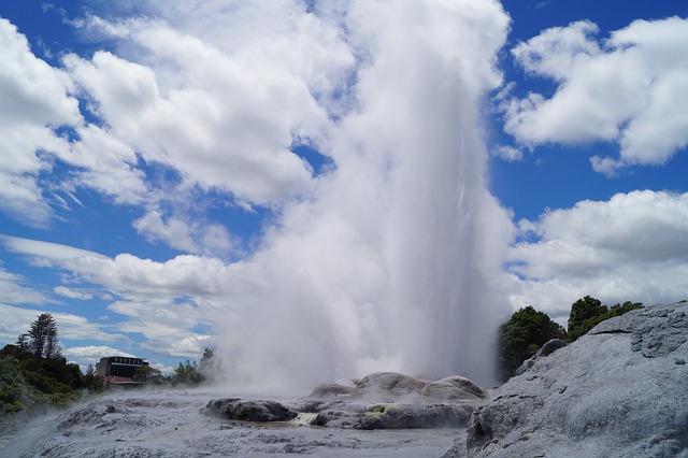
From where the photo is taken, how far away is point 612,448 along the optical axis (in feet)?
17.0

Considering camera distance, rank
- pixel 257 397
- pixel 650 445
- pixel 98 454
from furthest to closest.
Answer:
pixel 257 397, pixel 98 454, pixel 650 445

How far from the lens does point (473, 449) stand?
23.4 feet

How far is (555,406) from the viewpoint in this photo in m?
6.22

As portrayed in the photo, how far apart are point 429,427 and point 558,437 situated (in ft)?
41.9

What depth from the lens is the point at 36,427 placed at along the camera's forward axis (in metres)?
19.6

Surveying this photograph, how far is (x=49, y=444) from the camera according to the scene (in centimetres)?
1252

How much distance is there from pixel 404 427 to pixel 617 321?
1167cm

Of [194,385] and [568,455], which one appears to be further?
[194,385]

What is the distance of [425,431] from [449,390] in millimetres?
10456

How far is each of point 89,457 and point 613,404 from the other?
29.4ft

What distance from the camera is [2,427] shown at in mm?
20000

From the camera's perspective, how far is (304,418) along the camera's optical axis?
19703 mm

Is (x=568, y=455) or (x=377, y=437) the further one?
(x=377, y=437)

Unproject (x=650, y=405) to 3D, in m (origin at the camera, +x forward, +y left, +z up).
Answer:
(5.29, -2.89, -1.67)

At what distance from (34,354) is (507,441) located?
6000 cm

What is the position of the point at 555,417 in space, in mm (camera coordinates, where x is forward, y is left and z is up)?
(6113, -2303, -2057)

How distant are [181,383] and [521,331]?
3902 cm

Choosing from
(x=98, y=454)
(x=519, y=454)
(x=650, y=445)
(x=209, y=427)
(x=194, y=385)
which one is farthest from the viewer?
(x=194, y=385)

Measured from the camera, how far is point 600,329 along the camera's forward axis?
23.7 feet

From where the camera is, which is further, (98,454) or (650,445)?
(98,454)

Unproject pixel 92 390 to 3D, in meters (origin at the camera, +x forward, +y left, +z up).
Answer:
(46.16, 20.67, -13.32)

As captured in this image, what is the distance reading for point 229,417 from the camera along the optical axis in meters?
19.3
